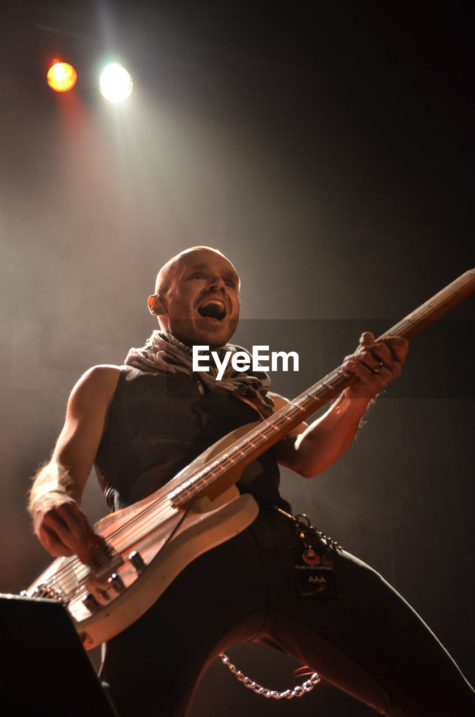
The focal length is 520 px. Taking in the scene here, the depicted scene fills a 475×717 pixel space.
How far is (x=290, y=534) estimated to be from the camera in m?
1.66

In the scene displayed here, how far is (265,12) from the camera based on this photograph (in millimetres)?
3271

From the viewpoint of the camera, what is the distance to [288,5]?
3.24 m

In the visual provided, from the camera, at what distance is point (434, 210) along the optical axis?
12.1 feet

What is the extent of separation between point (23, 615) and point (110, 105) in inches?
146

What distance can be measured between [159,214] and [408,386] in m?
2.21

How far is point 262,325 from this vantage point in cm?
385

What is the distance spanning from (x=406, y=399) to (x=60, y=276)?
8.54 ft

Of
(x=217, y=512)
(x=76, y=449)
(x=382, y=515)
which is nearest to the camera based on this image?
(x=217, y=512)

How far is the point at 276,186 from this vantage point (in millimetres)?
3896

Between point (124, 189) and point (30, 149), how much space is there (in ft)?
2.23

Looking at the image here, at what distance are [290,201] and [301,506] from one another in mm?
2218

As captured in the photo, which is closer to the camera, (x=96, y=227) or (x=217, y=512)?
(x=217, y=512)

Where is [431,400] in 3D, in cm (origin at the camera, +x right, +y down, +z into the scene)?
(133, 29, 356)

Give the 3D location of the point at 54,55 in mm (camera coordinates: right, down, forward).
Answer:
(-1212, -2007, 3445)

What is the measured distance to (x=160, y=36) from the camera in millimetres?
3418

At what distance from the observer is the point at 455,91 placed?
11.1 ft

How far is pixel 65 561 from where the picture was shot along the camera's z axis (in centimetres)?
149

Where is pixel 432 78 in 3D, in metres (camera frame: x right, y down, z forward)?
(1.26, -1.81, 3.35)

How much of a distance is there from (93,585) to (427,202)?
336cm

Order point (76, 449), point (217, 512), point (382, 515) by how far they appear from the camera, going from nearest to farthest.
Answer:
point (217, 512), point (76, 449), point (382, 515)

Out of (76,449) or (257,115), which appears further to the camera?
(257,115)

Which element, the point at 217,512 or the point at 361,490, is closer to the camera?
the point at 217,512
